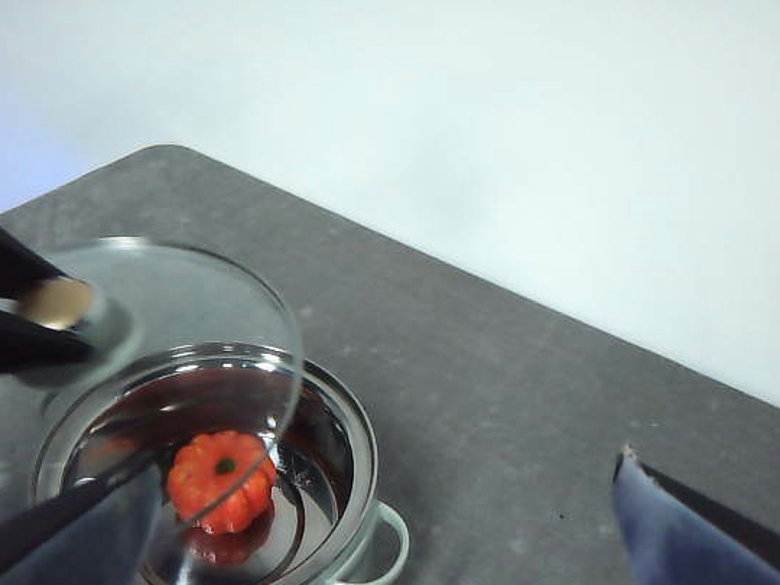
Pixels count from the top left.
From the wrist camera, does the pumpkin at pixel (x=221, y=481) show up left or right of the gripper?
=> Left
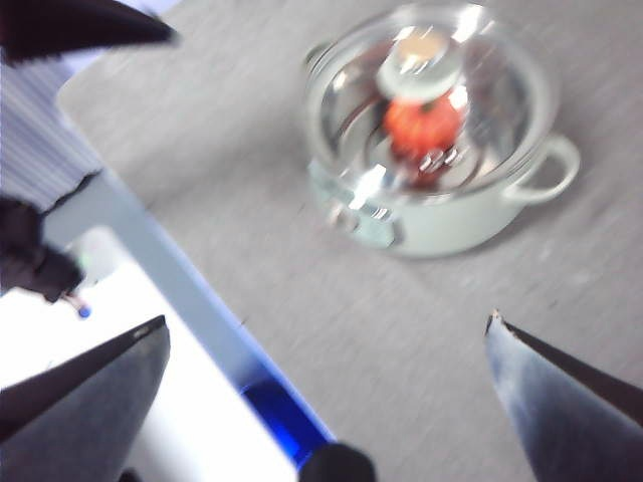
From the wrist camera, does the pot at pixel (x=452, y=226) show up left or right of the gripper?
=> Right
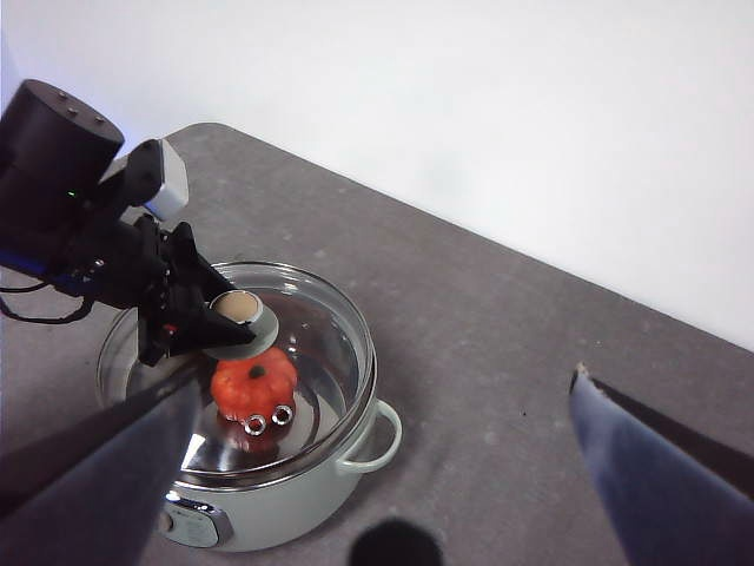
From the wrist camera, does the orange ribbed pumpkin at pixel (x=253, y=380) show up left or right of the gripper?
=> Left
